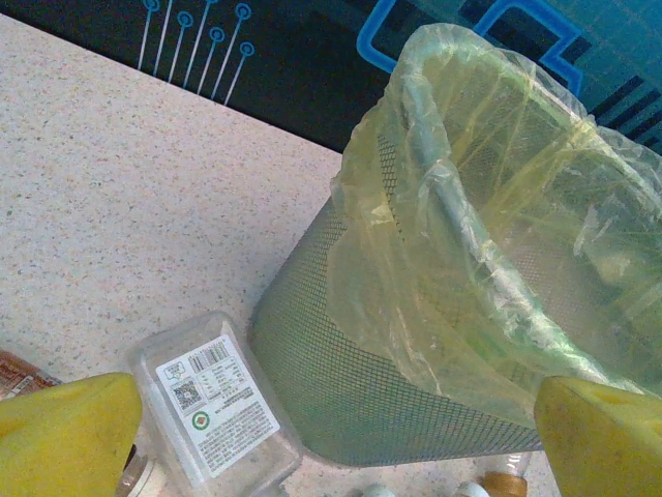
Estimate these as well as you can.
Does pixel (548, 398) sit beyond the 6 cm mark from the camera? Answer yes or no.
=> yes
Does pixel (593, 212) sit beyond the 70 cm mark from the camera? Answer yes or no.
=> no
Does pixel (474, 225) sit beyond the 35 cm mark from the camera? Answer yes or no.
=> no
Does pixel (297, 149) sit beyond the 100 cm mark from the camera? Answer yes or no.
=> no
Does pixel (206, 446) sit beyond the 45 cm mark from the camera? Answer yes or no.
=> no
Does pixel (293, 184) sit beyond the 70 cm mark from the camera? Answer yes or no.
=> no
